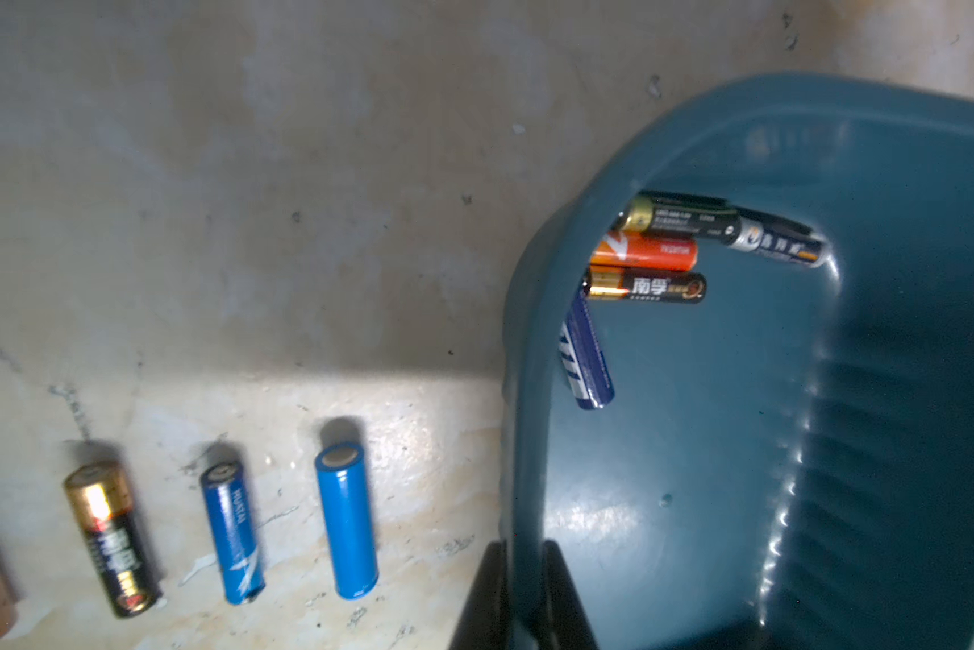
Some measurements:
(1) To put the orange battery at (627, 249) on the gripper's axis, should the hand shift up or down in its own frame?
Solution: up
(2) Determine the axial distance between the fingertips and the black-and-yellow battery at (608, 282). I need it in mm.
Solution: 51 mm
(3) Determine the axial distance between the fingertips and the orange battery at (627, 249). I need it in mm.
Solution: 54 mm
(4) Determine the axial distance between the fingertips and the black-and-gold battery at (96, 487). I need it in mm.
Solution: 9 mm
